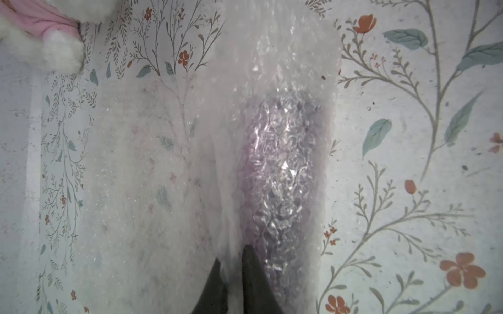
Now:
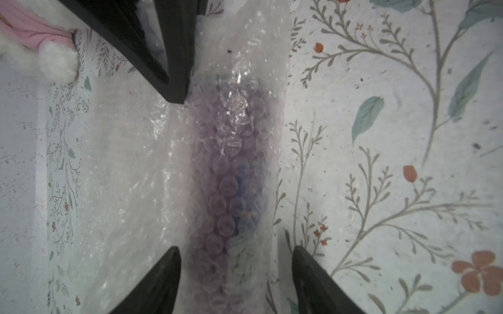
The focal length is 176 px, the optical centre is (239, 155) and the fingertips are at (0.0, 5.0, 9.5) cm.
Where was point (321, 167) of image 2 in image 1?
[334, 177]
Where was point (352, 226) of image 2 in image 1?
[358, 229]
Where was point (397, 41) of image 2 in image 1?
[405, 73]
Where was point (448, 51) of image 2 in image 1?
[447, 87]
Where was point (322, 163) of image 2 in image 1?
[334, 173]
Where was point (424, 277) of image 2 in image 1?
[417, 273]
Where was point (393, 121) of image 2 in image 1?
[398, 141]
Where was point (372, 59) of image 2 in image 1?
[383, 87]
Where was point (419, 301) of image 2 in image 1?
[412, 293]
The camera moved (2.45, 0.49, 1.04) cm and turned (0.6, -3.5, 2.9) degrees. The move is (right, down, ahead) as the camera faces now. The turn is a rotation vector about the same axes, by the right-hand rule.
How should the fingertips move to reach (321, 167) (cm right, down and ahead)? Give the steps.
In image 1: (334, 177)
Lens distortion: small
With the camera's turn undone = (334, 177) rotated by (-0.6, 3.5, -2.9) degrees = (350, 174)
Disparity in x = 350 − 321 = 29 px
Pixels from centre = 350 − 239 = 111 px
Depth = (focal length × move right − pixels from centre × move ahead) / disparity = (176 × 2.45 − 111 × 1.04) / 29 = (431.2 − 115.44) / 29 = 315.76 / 29 = 10.9 cm
Right of the camera = (x − centre x) × depth / focal length = (321 − 239) × 10.9 / 176 = 5.1 cm
Down from the camera = (y − centre y) × depth / focal length = (167 − 155) × 10.9 / 176 = 0.7 cm
From the fingertips = (right, down, depth) − fingertips = (5.1, 0.7, 10.9) − (0.0, 5.0, 9.5) = (5.1, -4.3, 1.4) cm
Between the fingers? no
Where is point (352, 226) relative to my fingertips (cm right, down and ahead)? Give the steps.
In image 1: (358, 229)
Lens distortion: small
With the camera's turn undone = (358, 229) rotated by (-0.6, 3.5, -2.9) degrees = (379, 228)
Disparity in x = 379 − 352 = 27 px
Pixels from centre = 379 − 239 = 140 px
Depth = (focal length × move right − pixels from centre × move ahead) / disparity = (176 × 2.45 − 140 × 1.04) / 27 = (431.2 − 145.6) / 27 = 285.6 / 27 = 10.6 cm
Right of the camera ≈ 6.8 cm
Down from the camera ≈ 4.0 cm
From the fingertips = (right, down, depth) − fingertips = (6.8, 4.0, 10.6) − (0.0, 5.0, 9.5) = (6.8, -1.0, 1.1) cm
Between the fingers? no
